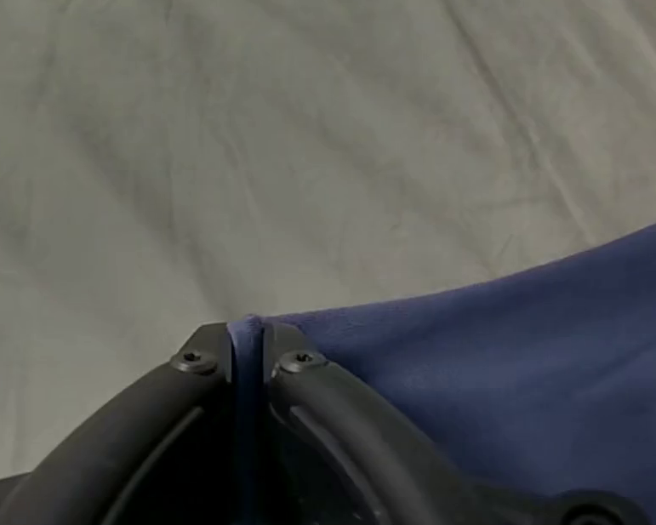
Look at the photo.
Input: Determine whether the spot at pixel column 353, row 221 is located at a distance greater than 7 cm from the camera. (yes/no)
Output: yes
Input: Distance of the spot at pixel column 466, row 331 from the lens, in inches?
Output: 5.5 in
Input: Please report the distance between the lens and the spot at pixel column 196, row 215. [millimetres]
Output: 160 mm
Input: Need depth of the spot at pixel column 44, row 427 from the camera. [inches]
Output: 5.0 in
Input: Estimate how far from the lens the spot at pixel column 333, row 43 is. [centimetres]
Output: 20.1 cm
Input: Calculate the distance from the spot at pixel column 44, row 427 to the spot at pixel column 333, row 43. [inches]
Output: 7.4 in
